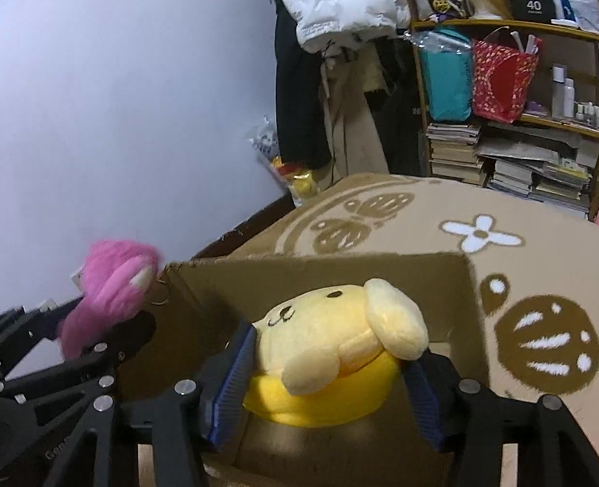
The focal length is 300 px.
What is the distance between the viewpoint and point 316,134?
1030 millimetres

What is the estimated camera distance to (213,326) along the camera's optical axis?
299mm

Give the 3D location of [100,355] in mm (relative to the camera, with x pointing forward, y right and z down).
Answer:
(109, -95, 51)

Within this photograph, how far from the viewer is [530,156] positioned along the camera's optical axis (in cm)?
74.7

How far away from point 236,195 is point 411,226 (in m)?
0.958

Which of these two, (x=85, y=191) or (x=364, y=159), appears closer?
(x=85, y=191)

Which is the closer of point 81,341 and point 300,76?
point 81,341

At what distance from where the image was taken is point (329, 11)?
601mm

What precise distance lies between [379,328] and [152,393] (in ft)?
0.711

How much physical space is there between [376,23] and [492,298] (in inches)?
28.67

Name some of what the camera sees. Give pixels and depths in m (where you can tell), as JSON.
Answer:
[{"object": "yellow plush", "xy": [332, 351], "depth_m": 0.091}, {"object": "cardboard box", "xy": [328, 280]}]

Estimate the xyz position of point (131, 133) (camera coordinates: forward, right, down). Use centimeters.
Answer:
(86.9, -59.5, -38.4)

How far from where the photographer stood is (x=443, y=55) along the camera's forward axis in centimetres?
70.0

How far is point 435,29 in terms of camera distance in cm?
71.6

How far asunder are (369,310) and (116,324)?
133mm

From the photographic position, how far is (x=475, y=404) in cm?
5.9

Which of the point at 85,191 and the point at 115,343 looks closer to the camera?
the point at 115,343

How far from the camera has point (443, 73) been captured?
2.451 ft
